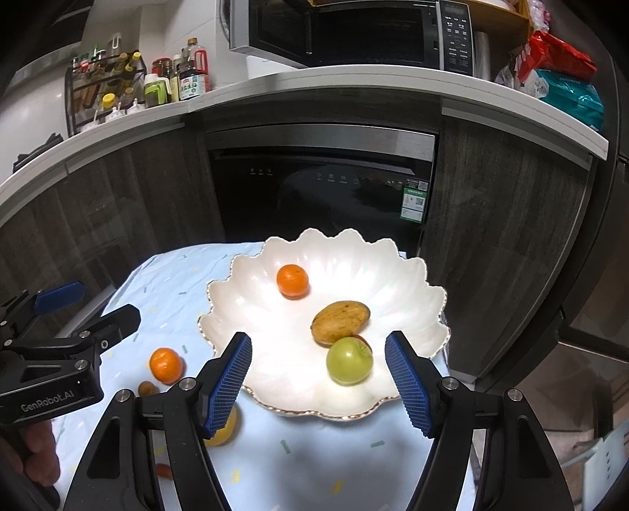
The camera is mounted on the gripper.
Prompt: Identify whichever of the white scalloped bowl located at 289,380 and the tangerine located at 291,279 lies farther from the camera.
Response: It would be the tangerine.

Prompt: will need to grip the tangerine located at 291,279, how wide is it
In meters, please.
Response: Looks like 0.044 m.

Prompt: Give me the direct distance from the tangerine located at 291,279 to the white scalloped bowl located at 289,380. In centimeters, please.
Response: Close to 13.8 cm.

